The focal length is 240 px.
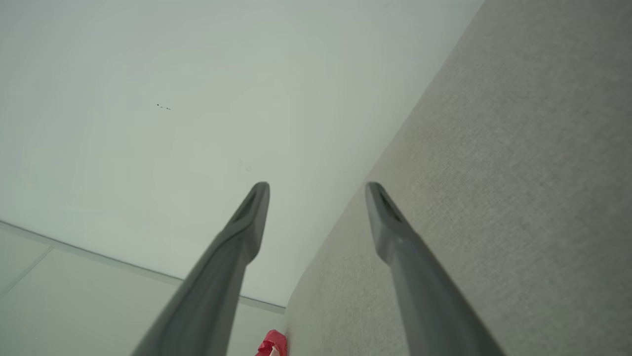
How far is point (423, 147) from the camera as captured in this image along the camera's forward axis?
31.3 centimetres

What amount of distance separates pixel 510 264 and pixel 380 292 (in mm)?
158

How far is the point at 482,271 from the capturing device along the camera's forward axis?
0.177m

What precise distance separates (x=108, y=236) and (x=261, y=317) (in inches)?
28.93

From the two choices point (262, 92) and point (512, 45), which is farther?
point (262, 92)

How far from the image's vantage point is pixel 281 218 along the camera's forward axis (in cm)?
81.1

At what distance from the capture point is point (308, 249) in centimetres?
89.1

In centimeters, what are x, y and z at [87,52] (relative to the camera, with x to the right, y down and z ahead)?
(-54.7, -29.5, 55.3)

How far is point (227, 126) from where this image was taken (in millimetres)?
639

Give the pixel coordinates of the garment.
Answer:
(272, 343)

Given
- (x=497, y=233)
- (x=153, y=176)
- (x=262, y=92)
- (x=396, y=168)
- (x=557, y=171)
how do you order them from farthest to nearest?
(x=153, y=176)
(x=262, y=92)
(x=396, y=168)
(x=497, y=233)
(x=557, y=171)

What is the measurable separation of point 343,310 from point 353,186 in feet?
1.318

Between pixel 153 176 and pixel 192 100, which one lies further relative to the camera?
pixel 153 176

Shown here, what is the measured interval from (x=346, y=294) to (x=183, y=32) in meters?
0.619

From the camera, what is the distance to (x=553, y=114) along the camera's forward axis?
166mm

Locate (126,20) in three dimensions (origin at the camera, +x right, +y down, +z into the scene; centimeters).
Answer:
(-41.5, -34.2, 51.2)

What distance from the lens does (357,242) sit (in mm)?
395

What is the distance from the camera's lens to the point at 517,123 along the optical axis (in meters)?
0.192
